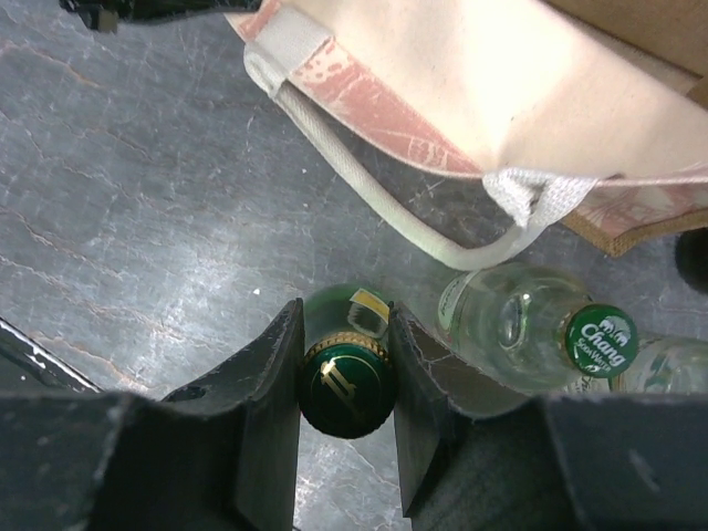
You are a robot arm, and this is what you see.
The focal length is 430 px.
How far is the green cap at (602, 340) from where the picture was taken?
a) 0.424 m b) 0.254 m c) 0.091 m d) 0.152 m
d) 0.152 m
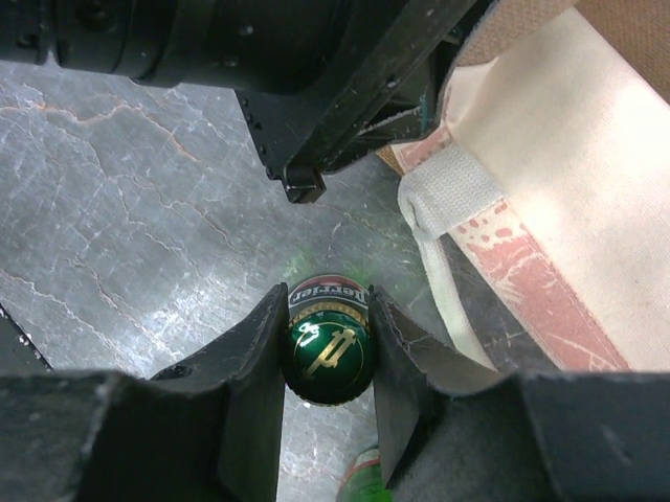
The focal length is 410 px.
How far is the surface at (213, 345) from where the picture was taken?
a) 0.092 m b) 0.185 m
a) 0.092 m
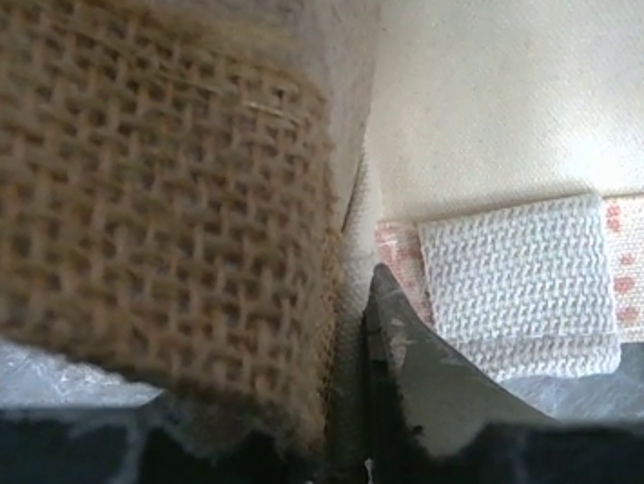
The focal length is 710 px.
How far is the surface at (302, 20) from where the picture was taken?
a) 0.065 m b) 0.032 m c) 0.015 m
a) 0.065 m
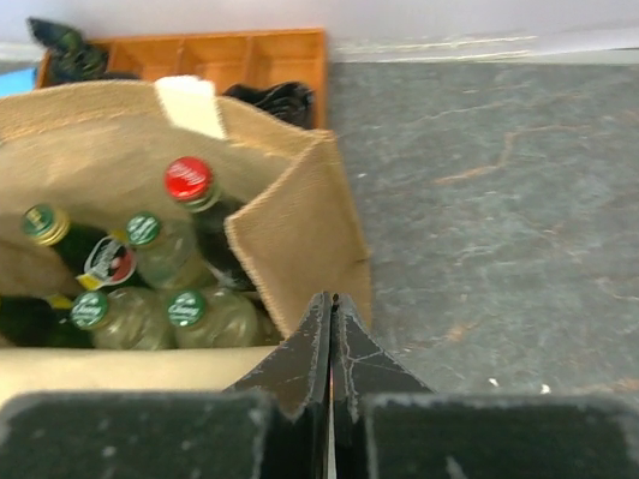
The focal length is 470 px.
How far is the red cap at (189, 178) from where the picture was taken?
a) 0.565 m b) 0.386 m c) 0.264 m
c) 0.264 m
